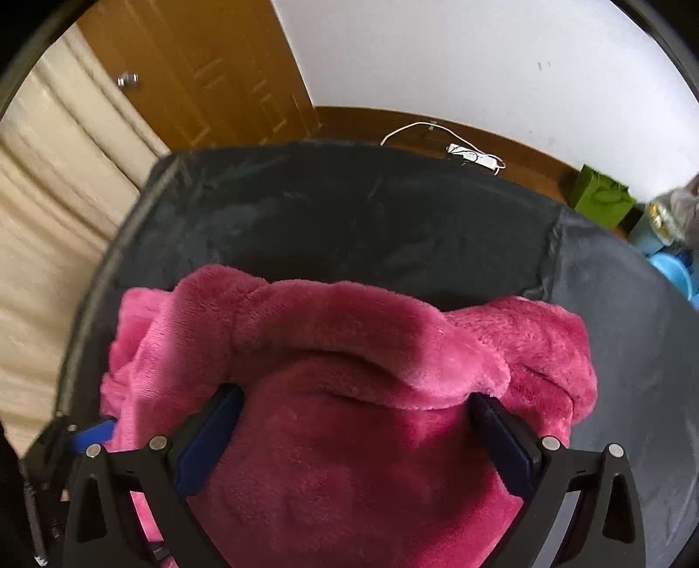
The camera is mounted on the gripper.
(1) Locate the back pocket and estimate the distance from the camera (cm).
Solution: can't see any back pocket
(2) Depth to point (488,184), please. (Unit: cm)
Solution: roughly 21.2 centimetres
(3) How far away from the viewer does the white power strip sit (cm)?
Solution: roughly 110.0 centimetres
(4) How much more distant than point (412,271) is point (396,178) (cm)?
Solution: roughly 3.5 centimetres
